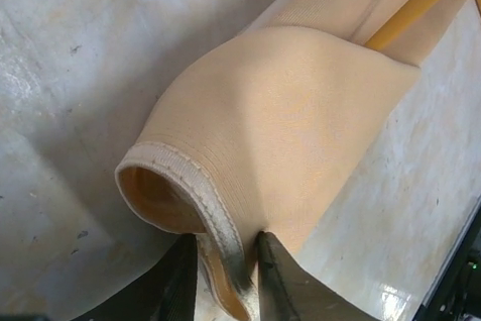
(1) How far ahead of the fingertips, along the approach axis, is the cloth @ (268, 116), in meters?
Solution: About 0.021 m.
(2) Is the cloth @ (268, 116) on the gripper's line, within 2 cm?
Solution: No.
